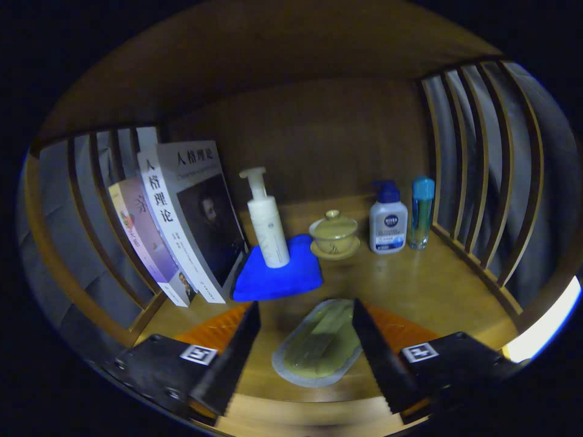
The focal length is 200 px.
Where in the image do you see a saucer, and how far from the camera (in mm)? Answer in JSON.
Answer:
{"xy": [334, 256], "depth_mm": 311}

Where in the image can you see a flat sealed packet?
(319, 346)

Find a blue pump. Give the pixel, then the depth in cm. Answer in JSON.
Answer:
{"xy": [387, 221], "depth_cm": 28.2}

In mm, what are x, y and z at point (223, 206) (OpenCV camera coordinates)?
(-118, -24, 331)

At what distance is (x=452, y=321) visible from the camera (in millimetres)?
144

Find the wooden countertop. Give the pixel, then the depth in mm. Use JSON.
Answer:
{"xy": [437, 285], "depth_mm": 208}

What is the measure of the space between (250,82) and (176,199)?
246 millimetres

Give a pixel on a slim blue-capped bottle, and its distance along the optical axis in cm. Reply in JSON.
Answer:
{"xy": [421, 212], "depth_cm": 26.9}

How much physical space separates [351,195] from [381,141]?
13.2 centimetres

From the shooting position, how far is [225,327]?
9.9cm

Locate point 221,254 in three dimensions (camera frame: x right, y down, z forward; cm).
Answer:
(-11.0, 6.2, 29.5)

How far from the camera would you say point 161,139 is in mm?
322

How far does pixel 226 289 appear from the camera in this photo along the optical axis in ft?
0.913

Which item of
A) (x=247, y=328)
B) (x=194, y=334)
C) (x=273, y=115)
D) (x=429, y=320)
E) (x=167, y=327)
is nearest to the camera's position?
(x=194, y=334)

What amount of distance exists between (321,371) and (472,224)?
0.972 feet

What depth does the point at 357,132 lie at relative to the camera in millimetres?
306

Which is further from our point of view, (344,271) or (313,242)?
(313,242)

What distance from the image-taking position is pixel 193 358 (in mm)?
55

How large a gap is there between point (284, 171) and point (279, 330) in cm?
29.4

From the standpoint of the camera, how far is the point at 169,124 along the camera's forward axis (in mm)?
321

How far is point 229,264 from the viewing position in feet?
1.017

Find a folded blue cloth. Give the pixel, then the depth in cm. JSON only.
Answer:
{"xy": [279, 276], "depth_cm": 28.2}

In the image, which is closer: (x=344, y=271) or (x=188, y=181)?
(x=188, y=181)
